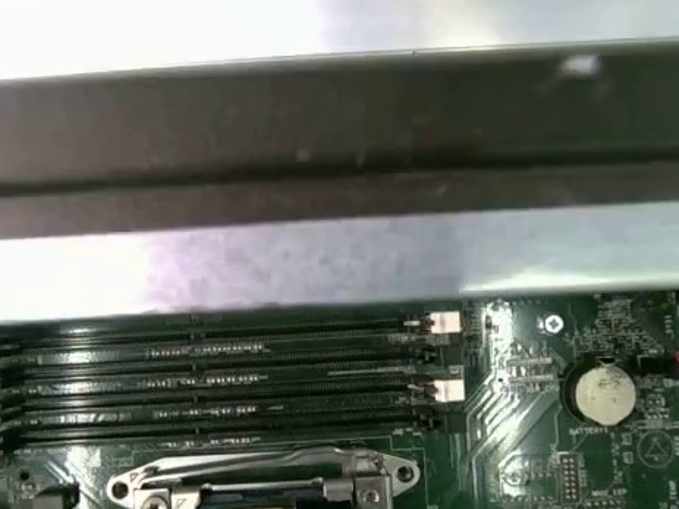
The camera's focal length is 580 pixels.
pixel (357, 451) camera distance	185 mm
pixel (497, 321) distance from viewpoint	198 mm
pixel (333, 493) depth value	181 mm
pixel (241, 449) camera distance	184 mm
